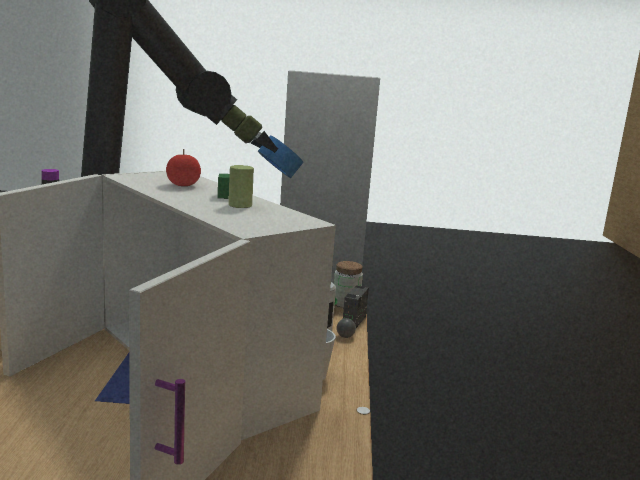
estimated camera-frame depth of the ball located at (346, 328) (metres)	1.31
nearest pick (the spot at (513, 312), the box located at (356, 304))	box located at (356, 304)
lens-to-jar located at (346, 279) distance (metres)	1.46
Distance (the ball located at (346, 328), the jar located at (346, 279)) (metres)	0.18
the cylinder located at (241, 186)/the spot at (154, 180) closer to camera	cylinder located at (241, 186)
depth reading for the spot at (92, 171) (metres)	1.34
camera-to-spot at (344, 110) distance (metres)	3.34
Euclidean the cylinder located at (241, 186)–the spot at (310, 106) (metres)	2.40
